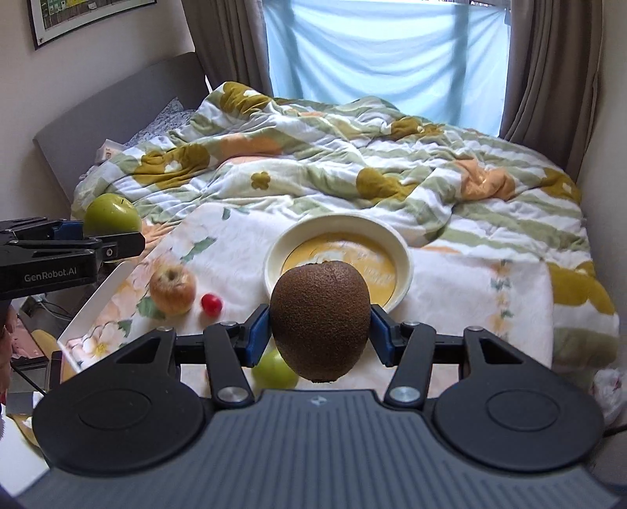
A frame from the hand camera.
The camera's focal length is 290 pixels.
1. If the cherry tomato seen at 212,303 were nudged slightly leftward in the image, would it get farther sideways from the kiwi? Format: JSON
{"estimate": "yes"}
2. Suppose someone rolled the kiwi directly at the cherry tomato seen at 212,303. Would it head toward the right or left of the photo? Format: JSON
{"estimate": "left"}
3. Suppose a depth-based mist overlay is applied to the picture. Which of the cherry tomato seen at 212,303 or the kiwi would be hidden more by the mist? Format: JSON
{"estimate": "the cherry tomato"}
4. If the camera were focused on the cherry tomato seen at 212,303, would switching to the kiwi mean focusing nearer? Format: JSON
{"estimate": "yes"}
